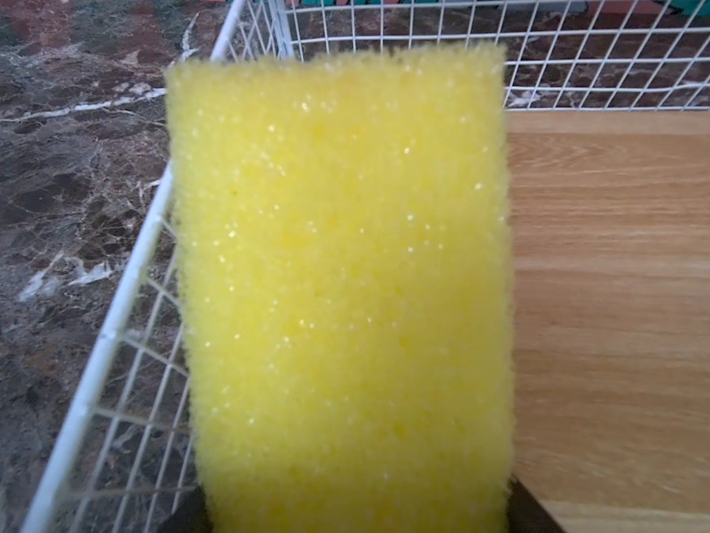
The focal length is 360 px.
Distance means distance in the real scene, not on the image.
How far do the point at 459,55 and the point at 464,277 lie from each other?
0.036m

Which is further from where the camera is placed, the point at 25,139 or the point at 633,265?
the point at 25,139

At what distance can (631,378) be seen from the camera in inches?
4.94

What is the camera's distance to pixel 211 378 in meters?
0.065

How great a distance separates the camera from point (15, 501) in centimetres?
13.3

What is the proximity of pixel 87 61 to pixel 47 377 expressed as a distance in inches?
8.67

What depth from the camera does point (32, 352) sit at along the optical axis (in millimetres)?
160

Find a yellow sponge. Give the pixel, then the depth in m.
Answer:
(342,274), 0.065 m

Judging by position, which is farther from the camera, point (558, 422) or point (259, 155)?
point (558, 422)

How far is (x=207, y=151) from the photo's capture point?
6.4 cm

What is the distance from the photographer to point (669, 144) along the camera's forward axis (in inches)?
6.88

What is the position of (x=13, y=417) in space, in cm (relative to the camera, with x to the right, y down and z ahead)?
(-14.1, 5.8, 14.8)

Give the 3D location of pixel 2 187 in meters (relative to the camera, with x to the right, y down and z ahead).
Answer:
(-0.203, -0.043, 0.209)

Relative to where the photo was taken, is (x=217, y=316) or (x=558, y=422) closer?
(x=217, y=316)

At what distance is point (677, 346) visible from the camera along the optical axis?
0.425 feet

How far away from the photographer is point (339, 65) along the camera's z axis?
0.063 m

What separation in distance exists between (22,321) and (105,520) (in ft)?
0.321

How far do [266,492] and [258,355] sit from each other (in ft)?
0.079
